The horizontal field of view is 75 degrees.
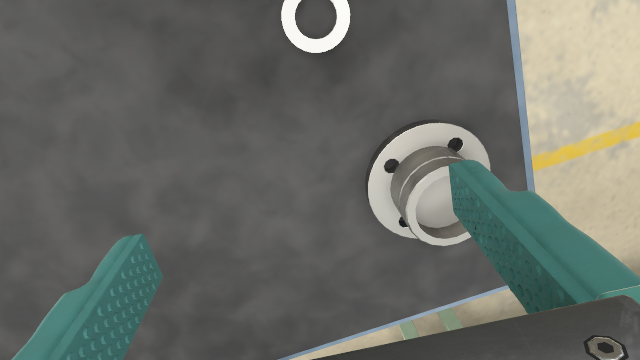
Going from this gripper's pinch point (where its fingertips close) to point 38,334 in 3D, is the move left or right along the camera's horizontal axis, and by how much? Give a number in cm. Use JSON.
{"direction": "left", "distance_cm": 6.5}

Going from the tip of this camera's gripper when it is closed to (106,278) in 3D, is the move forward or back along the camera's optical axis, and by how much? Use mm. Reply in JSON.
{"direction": "back", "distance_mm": 26}

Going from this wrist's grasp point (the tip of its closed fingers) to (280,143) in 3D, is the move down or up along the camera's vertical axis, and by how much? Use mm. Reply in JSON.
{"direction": "up", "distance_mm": 50}

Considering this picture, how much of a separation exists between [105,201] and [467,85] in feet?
1.178

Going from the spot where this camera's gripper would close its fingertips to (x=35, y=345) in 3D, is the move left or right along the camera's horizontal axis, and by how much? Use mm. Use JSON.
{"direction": "left", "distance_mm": 63}

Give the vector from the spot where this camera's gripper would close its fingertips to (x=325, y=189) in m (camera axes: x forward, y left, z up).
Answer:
(0.263, -0.013, 0.006)

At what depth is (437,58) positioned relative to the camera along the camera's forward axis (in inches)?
14.79

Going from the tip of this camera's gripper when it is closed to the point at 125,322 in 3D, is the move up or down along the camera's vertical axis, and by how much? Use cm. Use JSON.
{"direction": "down", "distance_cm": 2.8}

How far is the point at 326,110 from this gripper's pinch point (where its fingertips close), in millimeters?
245

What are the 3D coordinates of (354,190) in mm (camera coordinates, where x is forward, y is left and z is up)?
(419, -35, -11)

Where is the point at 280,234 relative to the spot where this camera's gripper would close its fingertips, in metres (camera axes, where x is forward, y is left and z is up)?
(0.278, 0.034, -0.041)

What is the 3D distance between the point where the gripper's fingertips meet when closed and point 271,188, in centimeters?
26.0

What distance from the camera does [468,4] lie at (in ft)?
1.182

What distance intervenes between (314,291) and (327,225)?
8.4 centimetres

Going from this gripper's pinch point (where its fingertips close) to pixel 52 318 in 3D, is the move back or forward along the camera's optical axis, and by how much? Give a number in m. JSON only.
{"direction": "back", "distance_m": 0.040}

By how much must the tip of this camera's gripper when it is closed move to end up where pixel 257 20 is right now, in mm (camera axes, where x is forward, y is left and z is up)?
(195, 45, 149)

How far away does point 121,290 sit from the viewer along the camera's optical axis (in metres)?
0.127

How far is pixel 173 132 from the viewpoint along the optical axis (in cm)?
37.6

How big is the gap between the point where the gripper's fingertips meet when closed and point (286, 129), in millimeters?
244

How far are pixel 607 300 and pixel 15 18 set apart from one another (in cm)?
41.4
